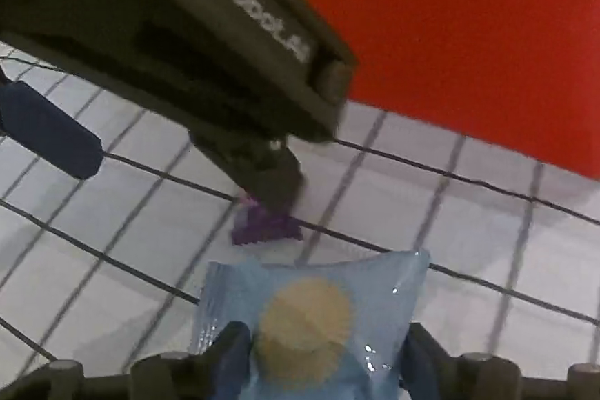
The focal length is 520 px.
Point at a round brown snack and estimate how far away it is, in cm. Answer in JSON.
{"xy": [305, 325], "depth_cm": 13.6}
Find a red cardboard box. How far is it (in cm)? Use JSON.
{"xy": [527, 42], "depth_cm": 17.2}
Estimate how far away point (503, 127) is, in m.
0.214
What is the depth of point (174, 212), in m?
0.211
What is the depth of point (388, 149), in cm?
22.7
